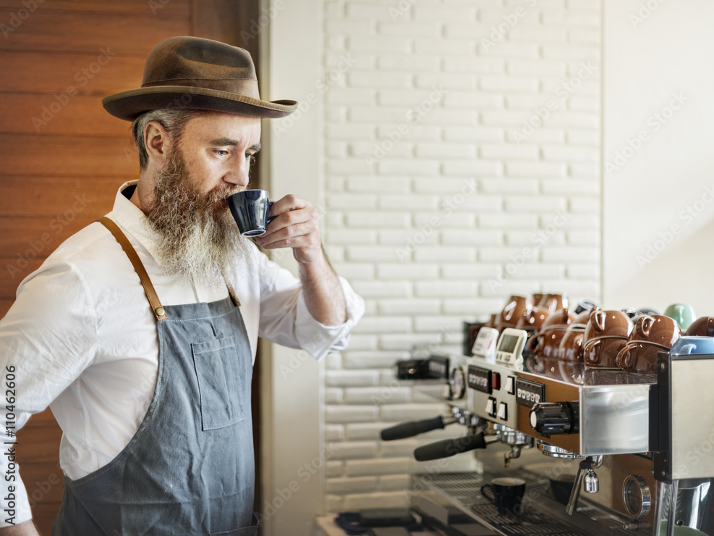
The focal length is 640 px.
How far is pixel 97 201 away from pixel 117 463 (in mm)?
1326

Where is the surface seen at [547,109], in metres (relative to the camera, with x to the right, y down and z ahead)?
(0.81, -0.67, 2.73)

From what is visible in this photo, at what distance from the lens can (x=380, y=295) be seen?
2.62m

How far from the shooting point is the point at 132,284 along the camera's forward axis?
1354 mm

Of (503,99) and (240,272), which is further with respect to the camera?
(503,99)

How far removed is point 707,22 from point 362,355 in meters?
2.07

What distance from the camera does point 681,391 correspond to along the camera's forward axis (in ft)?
4.06

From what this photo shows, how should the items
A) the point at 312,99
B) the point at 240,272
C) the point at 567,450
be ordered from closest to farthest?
1. the point at 567,450
2. the point at 240,272
3. the point at 312,99

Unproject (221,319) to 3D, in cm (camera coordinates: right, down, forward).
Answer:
(-32, 12, 150)

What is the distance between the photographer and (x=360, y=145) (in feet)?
8.43

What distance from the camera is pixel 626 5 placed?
275 centimetres

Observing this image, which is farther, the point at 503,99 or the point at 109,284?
the point at 503,99

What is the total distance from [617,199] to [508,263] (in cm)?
56

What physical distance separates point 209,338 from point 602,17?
7.43ft

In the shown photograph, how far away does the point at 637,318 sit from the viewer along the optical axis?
1.51 metres

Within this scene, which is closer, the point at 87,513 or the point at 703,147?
the point at 87,513

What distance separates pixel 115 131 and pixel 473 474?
1756 mm

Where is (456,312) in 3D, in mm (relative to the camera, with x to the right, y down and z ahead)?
(418, 186, 2682)

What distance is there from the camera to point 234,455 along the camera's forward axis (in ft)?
4.74

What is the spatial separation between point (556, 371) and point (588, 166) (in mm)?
1550

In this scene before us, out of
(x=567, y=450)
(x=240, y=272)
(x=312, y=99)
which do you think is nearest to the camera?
(x=567, y=450)

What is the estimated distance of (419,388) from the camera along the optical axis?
2588 mm

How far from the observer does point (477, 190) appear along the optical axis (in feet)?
8.81
